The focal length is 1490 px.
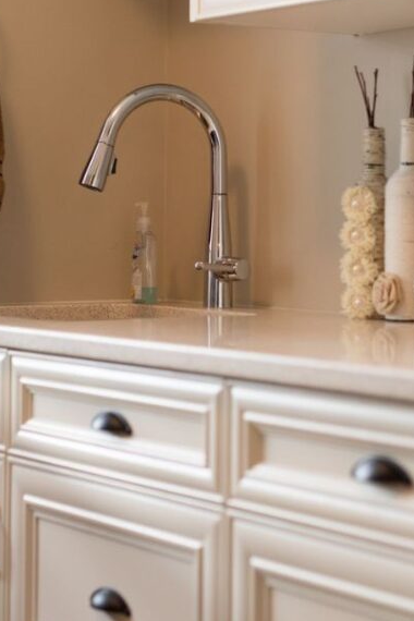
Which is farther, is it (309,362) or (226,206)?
(226,206)

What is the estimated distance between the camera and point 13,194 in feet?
9.47

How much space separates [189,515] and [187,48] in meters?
1.36

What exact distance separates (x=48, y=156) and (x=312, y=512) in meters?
1.42

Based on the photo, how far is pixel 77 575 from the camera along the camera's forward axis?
2.12 meters

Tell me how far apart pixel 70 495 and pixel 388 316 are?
565mm

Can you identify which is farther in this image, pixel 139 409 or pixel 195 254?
pixel 195 254

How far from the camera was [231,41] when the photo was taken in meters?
2.86

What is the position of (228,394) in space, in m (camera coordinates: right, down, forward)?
(0.03, 0.10, 1.81)

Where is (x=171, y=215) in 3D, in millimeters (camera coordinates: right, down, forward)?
(-73, -196, 3066)

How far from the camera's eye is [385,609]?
1585mm

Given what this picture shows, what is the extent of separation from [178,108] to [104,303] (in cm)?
43

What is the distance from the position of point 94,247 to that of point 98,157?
46 centimetres

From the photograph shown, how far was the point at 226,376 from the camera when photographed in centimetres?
180

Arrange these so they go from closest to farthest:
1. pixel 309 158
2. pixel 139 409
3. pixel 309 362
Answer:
1. pixel 309 362
2. pixel 139 409
3. pixel 309 158

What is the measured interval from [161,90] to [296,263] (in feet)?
1.30

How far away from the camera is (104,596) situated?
2035 millimetres

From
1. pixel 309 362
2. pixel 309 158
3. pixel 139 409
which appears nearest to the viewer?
pixel 309 362

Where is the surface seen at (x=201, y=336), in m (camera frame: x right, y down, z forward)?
(-0.01, 0.03, 2.04)

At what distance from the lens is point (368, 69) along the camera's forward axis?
2507 mm

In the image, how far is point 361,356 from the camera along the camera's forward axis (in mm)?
1712

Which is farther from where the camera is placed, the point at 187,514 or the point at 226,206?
the point at 226,206

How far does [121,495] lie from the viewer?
2003mm
